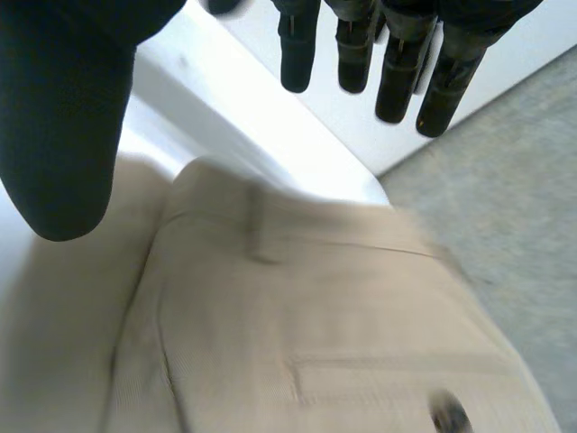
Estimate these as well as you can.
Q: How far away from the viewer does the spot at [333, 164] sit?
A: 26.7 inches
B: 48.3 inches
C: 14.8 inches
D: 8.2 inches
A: A: 26.7 inches
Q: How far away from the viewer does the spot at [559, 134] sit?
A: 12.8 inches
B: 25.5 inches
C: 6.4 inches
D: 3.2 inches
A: B: 25.5 inches
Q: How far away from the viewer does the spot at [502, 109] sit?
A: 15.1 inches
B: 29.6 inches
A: B: 29.6 inches
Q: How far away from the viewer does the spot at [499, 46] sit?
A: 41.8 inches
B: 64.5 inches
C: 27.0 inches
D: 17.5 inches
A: C: 27.0 inches
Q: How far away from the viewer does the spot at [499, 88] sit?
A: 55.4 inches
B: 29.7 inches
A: B: 29.7 inches
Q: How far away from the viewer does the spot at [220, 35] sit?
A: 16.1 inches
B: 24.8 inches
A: B: 24.8 inches
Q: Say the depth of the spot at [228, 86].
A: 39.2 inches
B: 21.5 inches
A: B: 21.5 inches
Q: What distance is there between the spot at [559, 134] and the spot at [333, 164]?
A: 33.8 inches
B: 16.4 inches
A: B: 16.4 inches
